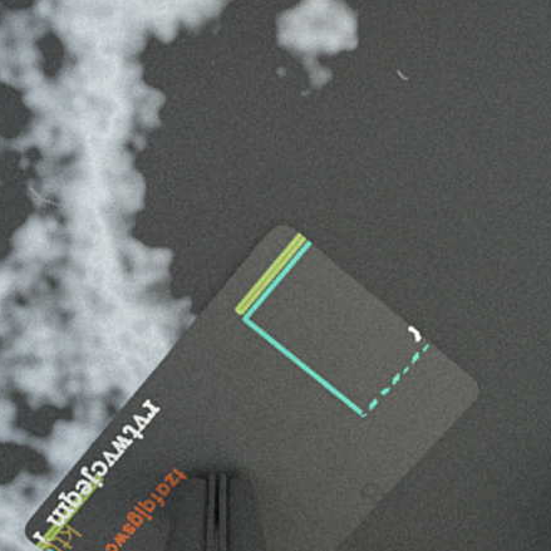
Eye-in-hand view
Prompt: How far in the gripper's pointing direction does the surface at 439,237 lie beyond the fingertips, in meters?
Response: 0.009 meters.

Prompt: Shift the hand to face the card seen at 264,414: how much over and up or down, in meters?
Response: 0.010 meters to the right; 0.018 meters up.

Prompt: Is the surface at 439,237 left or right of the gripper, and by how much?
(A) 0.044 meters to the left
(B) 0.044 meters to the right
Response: (B) 0.044 meters to the right

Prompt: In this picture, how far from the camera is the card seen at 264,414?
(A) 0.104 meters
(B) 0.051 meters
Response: (A) 0.104 meters

